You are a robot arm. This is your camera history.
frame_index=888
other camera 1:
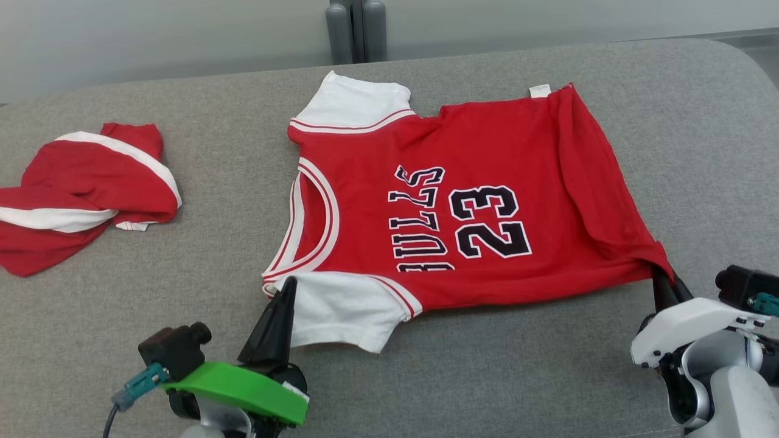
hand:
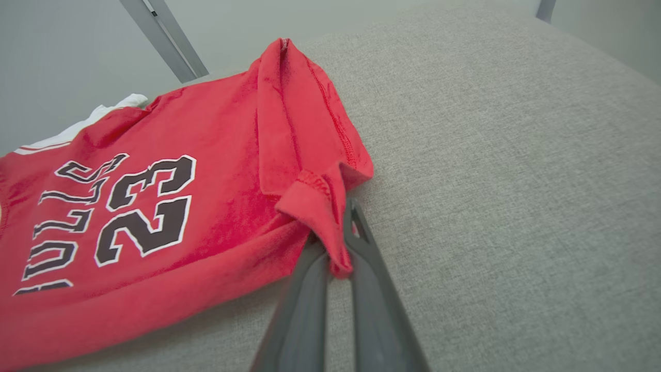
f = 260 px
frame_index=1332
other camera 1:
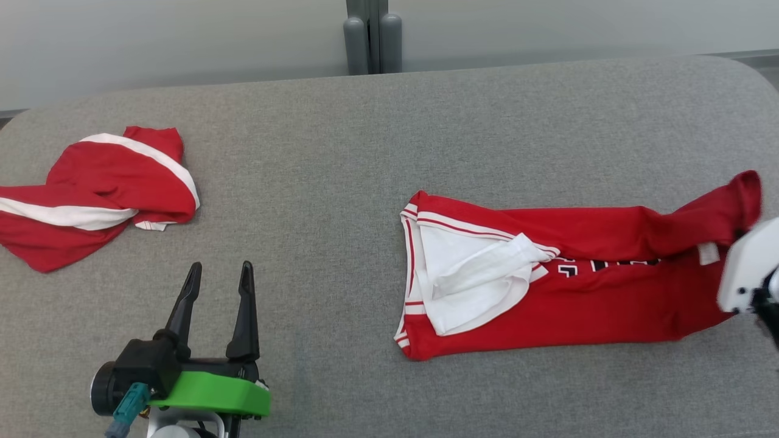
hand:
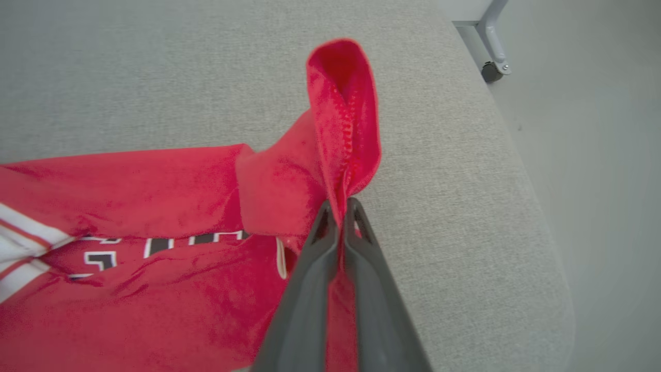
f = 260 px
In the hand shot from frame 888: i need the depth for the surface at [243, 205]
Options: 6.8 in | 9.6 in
6.8 in
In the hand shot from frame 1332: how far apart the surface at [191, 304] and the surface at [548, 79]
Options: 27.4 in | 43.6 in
43.6 in
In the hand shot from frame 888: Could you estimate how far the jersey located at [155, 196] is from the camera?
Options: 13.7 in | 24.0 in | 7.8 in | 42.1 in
7.8 in
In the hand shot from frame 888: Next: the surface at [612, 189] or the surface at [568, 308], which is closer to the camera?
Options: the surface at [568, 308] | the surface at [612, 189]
the surface at [568, 308]
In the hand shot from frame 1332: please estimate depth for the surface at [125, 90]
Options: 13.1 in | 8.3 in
8.3 in
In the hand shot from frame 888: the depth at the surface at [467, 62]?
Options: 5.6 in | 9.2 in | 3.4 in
9.2 in
